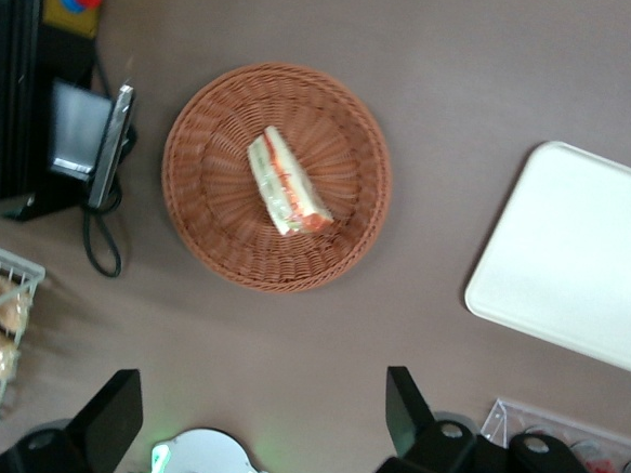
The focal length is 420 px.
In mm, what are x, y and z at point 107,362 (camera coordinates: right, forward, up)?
(-341, 689, -206)

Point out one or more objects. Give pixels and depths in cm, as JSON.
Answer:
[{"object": "cream-beige tray", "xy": [577, 261], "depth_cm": 59.4}, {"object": "sandwich", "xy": [286, 183], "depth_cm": 49.1}, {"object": "round reddish-brown wicker basket", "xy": [212, 227], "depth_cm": 59.2}]

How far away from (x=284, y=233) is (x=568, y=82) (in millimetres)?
416

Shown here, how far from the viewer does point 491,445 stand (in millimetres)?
107

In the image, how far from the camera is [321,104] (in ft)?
1.753

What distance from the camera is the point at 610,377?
25.24 inches

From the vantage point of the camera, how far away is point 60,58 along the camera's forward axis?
49.1 centimetres

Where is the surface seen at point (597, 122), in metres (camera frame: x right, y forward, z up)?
(0.372, 0.545, 0.150)

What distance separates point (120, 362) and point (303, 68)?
1.776 ft

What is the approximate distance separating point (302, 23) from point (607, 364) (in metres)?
0.668

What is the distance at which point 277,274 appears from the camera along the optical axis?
0.587 m

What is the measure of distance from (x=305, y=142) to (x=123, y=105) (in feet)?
0.739

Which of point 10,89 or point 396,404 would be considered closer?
point 396,404

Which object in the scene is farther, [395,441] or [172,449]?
[172,449]

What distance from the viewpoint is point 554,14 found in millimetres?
516

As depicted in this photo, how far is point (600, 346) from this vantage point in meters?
0.627

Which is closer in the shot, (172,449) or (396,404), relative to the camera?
(396,404)

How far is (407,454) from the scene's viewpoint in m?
0.093
